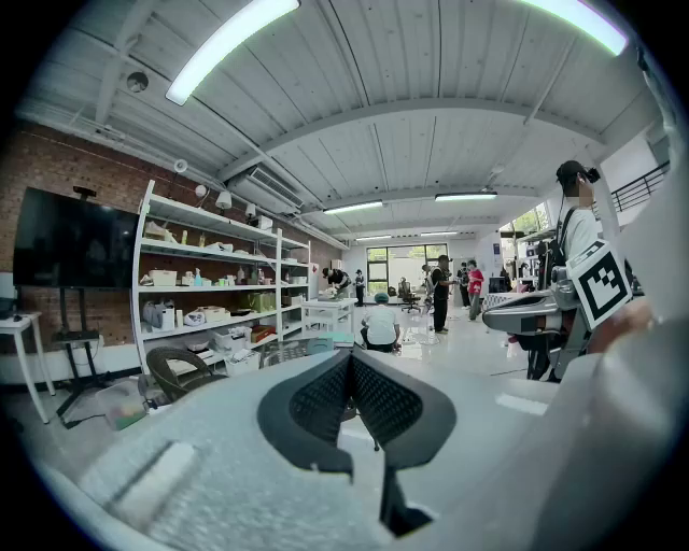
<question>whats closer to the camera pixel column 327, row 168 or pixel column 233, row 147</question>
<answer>pixel column 233, row 147</answer>
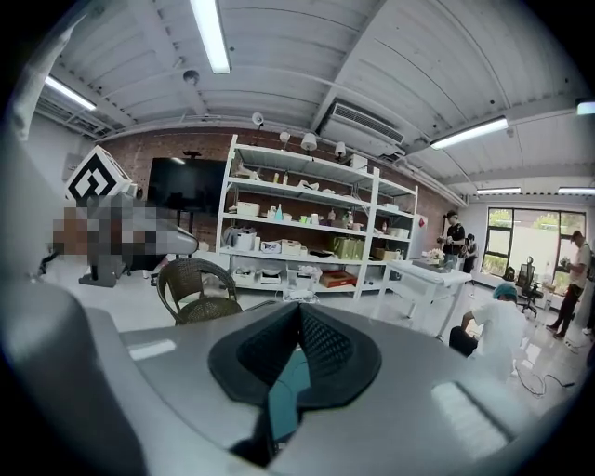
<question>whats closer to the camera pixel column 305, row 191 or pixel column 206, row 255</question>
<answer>pixel column 305, row 191</answer>
